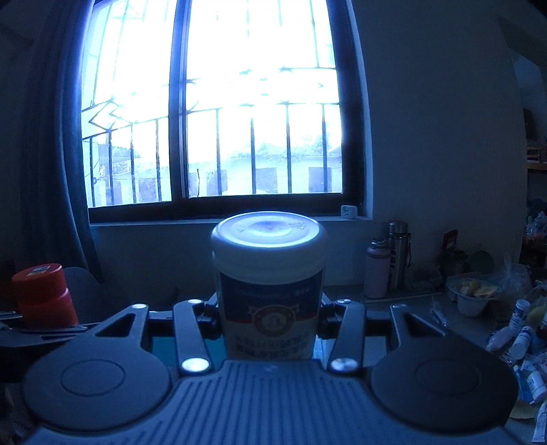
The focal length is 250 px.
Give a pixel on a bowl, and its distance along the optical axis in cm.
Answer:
[474, 294], 52.5 cm

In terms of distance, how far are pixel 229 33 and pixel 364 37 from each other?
0.603 m

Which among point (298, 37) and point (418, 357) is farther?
point (298, 37)

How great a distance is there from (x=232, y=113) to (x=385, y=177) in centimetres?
67.2

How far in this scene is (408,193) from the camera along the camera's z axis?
806mm

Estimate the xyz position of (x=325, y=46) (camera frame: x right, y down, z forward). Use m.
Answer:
(0.255, -0.815, 0.887)

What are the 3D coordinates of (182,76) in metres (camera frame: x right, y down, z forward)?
(-0.386, -0.687, 0.935)

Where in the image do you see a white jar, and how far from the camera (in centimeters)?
[269,281], 8.4 centimeters

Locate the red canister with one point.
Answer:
(43, 294)

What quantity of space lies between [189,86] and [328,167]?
2.353 ft

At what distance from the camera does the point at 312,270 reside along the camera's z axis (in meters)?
0.088

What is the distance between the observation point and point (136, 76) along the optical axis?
952mm

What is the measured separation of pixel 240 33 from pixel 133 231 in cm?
101.0

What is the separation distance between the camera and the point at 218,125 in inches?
39.72

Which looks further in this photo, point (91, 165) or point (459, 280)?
point (91, 165)

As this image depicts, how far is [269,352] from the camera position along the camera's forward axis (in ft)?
0.311

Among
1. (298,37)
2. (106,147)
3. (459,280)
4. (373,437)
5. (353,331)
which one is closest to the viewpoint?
(373,437)

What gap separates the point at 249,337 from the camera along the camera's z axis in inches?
3.69

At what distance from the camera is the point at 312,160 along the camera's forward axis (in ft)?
3.348

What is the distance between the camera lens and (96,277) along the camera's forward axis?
97.6 cm
